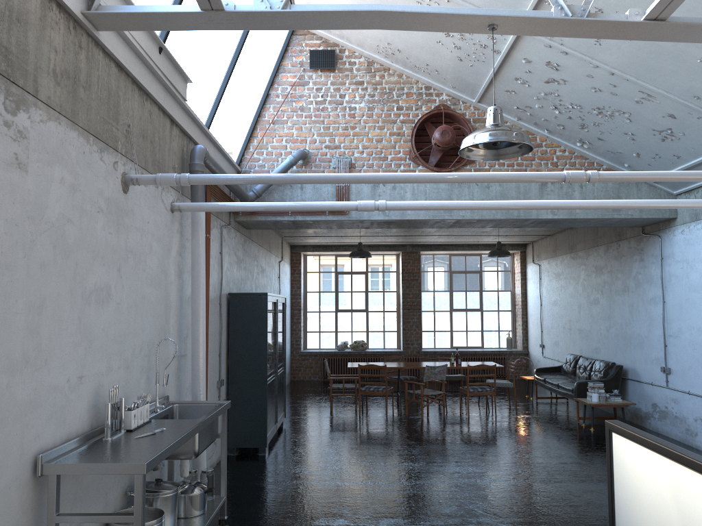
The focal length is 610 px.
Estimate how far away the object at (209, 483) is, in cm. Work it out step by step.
Edge pixels: (207, 468), (212, 499)
True size ≈ 29.4 cm
Size in the image = √((212 − 207)² + (499 − 468)²) = 31 px
Depth = focal length × true size ÷ size in the image = 610 × 29.4 ÷ 31 = 578.5 cm
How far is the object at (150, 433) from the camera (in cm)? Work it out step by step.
Edge pixels: (135, 438), (166, 428)
True size ≈ 23.7 cm
Size in the image = √((166 − 135)² + (438 − 428)²) = 33 px
Depth = focal length × true size ÷ size in the image = 610 × 23.7 ÷ 33 = 438.1 cm
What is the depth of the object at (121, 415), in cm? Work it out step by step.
Edge pixels: (109, 402), (109, 440)
True size ≈ 27.0 cm
Size in the image = 440 − 402 = 38 px
Depth = focal length × true size ÷ size in the image = 610 × 27.0 ÷ 38 = 433.4 cm
